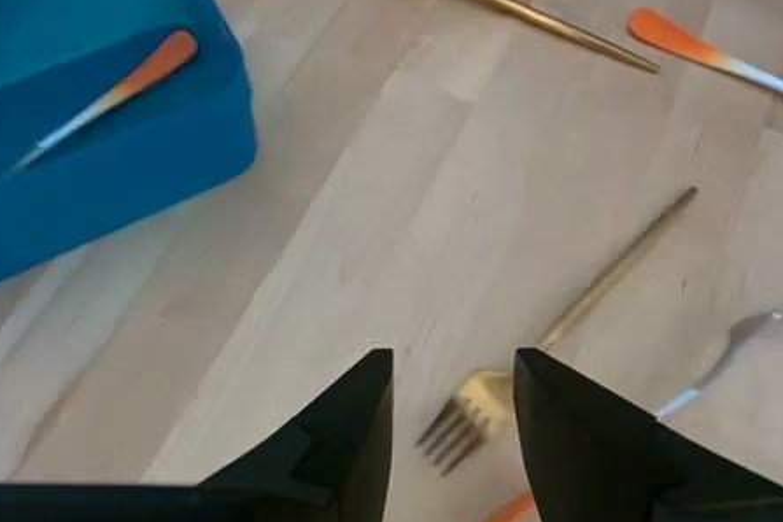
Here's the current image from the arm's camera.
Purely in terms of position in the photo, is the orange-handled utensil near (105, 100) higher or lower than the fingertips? Higher.
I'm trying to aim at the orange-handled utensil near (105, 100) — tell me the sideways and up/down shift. 16.0 centimetres to the left; 4.0 centimetres up.
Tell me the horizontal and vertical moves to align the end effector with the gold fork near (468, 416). 1.8 centimetres to the right; 8.2 centimetres down.
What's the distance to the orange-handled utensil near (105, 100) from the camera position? Approx. 28.6 centimetres.
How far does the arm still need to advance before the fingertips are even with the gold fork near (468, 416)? Approx. 10.6 centimetres.
